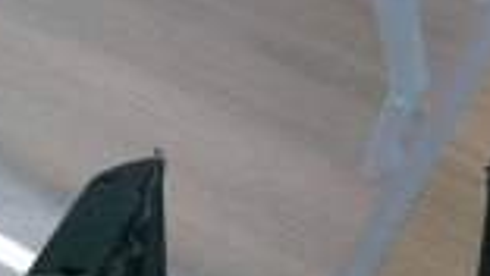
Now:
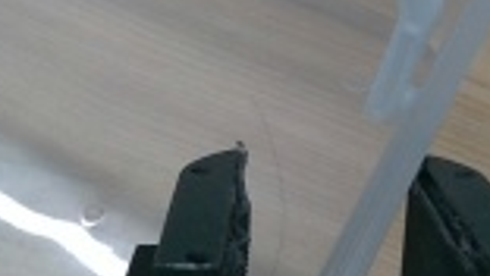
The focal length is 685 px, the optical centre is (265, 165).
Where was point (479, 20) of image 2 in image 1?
[457, 87]
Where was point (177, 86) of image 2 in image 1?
[177, 139]
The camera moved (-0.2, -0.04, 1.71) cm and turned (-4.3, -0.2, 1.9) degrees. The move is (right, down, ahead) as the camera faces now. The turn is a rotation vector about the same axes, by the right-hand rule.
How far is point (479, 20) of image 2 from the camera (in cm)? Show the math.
In image 1: (457, 87)
Lens distortion: small
With the camera's turn undone = (457, 87) rotated by (4.3, 0.2, -1.9) degrees = (458, 28)
Disparity in x = 458 − 479 = -21 px
Pixels from centre = 458 − 265 = 193 px
Depth = (focal length × move right − pixels from centre × move ahead) ÷ disparity = (685 × (-0.2) − 193 × 1.71) ÷ (-21) = (-137 − 330.03) ÷ (-21) = -467.03 ÷ (-21) = 22.2 cm
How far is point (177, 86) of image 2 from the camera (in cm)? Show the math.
In image 1: (177, 139)
Lens distortion: small
With the camera's turn undone = (177, 139) rotated by (4.3, 0.2, -1.9) degrees = (177, 90)
Disparity in y = 90 − 86 = 4 px, too small to triangulate
Depth ≈ 21.5 cm
